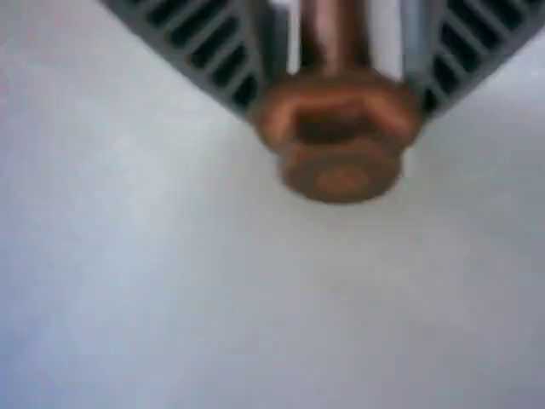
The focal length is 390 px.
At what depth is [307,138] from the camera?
0.070m

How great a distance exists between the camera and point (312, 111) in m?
0.071

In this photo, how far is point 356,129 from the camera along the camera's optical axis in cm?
7.0

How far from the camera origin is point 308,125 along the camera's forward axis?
0.071 metres

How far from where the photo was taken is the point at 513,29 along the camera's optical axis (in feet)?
0.205

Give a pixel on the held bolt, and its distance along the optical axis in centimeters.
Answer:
[341,145], 6.9 centimeters

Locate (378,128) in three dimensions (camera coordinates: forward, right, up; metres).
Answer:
(0.070, 0.021, 0.013)

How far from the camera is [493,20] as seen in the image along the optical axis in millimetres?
63

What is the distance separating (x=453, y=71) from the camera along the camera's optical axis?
71mm

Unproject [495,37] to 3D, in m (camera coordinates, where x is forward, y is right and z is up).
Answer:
(0.065, 0.039, 0.027)

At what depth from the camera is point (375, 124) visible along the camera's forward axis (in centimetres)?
7.0
